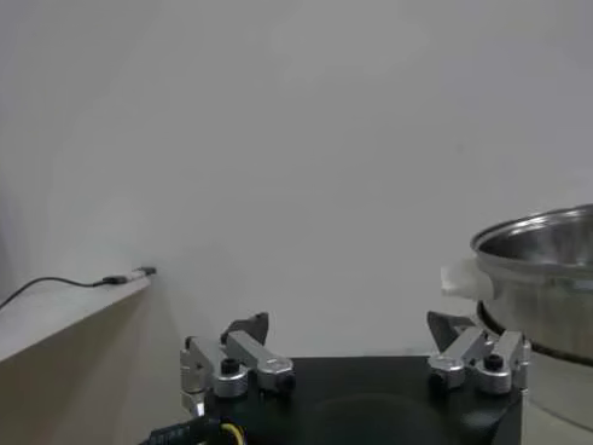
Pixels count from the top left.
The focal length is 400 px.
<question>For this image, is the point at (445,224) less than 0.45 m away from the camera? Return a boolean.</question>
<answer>false</answer>
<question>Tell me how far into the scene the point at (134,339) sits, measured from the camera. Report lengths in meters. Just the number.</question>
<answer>0.738</answer>
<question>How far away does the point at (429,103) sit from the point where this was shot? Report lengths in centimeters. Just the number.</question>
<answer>61.8</answer>
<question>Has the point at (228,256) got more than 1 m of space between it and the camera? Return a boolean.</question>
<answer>false</answer>
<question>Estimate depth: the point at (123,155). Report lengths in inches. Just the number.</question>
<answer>27.9</answer>
